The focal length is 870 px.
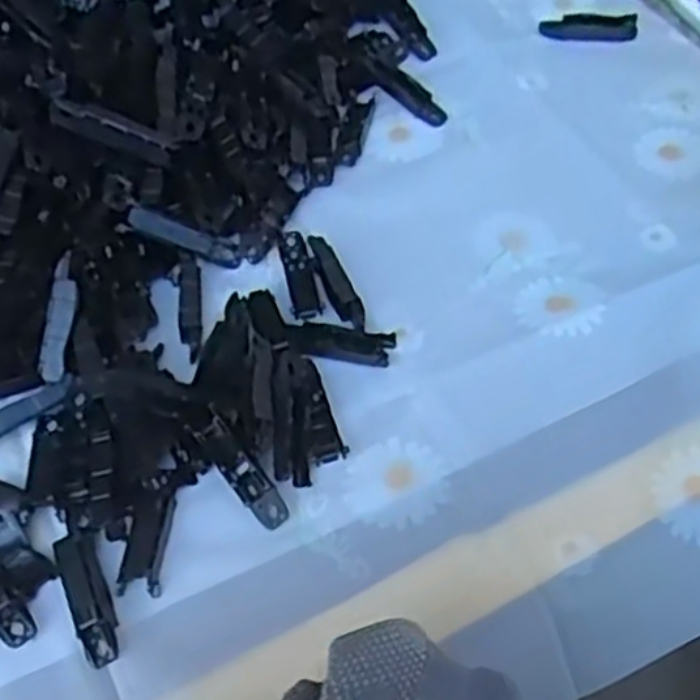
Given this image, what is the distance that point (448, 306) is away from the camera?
0.471 metres

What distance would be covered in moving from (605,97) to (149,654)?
0.442 m

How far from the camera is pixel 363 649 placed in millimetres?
266

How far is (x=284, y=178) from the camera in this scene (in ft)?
1.749

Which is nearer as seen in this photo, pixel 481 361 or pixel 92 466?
pixel 92 466

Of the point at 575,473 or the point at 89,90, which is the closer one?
the point at 575,473

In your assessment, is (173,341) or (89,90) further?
(89,90)

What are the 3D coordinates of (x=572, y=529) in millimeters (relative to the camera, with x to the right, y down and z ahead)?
(101, 81, 378)

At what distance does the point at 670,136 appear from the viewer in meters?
0.552

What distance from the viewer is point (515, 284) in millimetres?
482

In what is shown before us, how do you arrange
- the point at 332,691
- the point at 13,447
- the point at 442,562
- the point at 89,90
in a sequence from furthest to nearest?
1. the point at 89,90
2. the point at 13,447
3. the point at 442,562
4. the point at 332,691

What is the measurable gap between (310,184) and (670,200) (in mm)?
211

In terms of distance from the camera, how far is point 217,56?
0.556m

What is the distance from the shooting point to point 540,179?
0.543m

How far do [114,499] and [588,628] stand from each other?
0.219 m

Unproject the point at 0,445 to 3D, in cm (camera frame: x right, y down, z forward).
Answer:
(-16.8, 4.9, 44.1)

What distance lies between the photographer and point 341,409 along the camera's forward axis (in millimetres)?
433

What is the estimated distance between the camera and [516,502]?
389 mm

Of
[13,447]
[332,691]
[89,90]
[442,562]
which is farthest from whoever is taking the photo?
[89,90]

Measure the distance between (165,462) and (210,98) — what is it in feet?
0.753

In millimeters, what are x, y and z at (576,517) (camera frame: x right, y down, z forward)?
(104, 76, 381)

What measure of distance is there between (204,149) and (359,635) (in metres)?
0.333

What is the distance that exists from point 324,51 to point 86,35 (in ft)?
0.452
